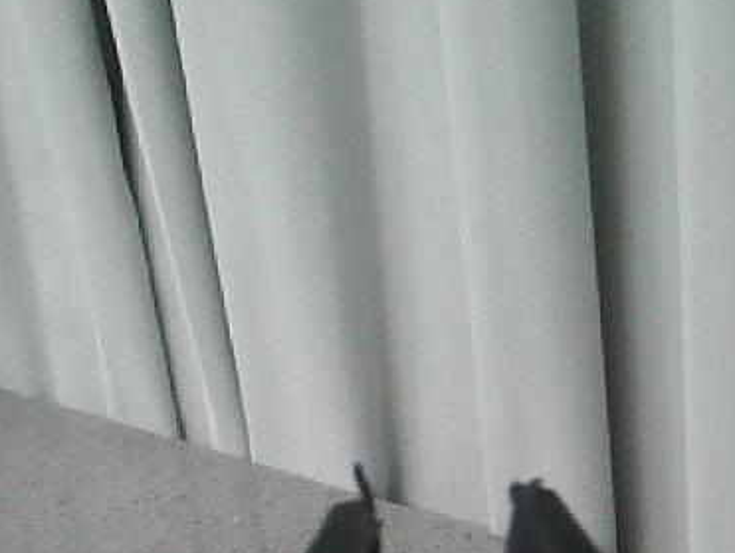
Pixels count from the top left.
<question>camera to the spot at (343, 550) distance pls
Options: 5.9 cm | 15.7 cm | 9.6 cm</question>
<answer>9.6 cm</answer>
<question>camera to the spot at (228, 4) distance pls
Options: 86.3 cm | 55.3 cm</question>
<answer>55.3 cm</answer>
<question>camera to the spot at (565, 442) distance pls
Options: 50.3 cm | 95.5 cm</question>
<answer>50.3 cm</answer>
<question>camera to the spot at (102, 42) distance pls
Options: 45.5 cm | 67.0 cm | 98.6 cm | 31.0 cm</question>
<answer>67.0 cm</answer>
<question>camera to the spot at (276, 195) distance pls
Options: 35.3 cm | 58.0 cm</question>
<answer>58.0 cm</answer>
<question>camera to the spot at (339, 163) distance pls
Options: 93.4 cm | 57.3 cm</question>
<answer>57.3 cm</answer>
